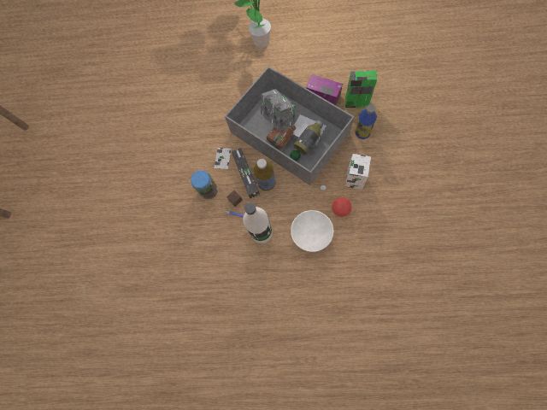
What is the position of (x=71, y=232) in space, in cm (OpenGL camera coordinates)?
(-75.1, -10.3, -129.7)

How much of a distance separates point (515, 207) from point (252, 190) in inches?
35.84

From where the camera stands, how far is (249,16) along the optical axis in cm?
128.5

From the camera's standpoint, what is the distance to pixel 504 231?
46.35 inches

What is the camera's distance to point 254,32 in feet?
4.62

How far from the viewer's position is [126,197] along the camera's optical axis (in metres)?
1.32

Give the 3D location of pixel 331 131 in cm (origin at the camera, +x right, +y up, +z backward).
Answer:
(22.1, 28.3, -133.7)

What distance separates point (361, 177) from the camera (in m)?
1.16

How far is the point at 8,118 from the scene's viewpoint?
136.4 cm

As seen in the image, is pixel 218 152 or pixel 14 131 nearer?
pixel 218 152

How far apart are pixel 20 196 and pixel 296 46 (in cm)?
125.7

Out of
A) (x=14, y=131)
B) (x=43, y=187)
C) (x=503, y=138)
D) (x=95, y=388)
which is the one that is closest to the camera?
(x=95, y=388)

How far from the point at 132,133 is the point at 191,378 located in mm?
942

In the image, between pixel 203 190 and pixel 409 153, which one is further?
pixel 409 153

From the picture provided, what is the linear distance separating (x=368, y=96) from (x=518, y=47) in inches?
26.28

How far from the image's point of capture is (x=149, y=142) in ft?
4.55

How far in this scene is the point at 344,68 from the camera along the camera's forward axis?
4.660 ft
